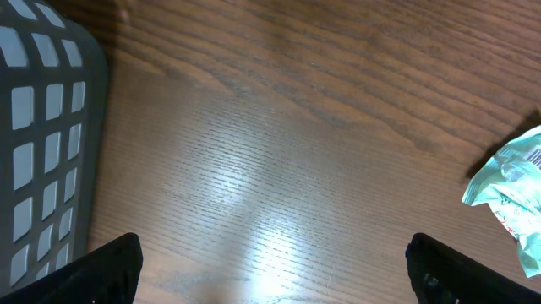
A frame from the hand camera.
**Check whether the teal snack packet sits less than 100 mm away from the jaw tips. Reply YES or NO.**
NO

